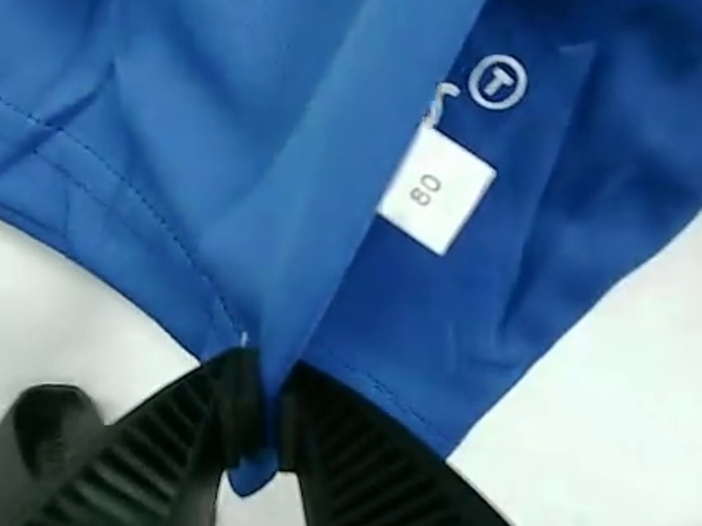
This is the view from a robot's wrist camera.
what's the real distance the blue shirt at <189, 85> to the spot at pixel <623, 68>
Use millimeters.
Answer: 99mm
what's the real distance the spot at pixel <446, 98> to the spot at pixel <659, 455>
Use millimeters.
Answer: 127mm
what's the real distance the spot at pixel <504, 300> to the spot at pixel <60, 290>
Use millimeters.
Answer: 118mm
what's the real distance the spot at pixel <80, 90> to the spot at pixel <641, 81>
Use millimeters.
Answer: 130mm
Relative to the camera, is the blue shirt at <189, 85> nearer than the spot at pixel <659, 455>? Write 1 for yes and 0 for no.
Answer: 1
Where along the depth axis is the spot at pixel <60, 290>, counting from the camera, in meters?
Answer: 0.197m
